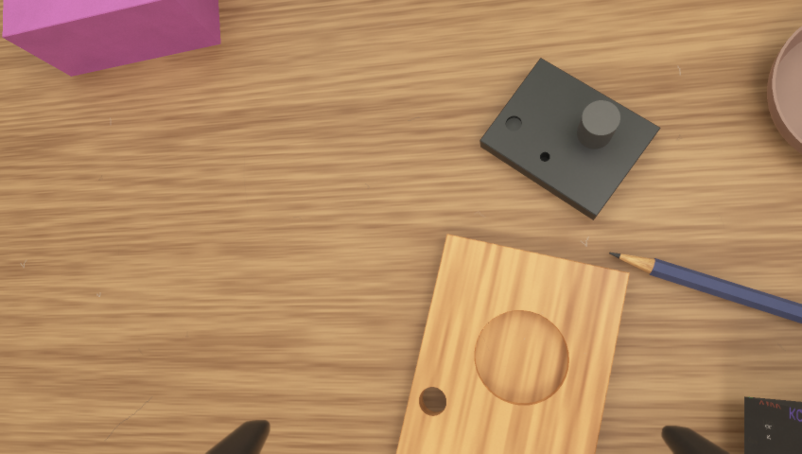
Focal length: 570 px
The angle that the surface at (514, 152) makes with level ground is 0°.
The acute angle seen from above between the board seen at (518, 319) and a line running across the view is 76°.
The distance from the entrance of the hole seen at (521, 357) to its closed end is 0.009 metres.
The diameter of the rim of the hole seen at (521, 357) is 0.049 metres.
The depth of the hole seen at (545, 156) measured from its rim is 0.009 metres.
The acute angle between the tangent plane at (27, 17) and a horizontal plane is 0°.
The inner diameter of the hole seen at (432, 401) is 0.015 metres.
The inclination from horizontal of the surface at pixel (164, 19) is 90°.
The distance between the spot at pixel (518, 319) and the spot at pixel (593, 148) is 0.101 metres.
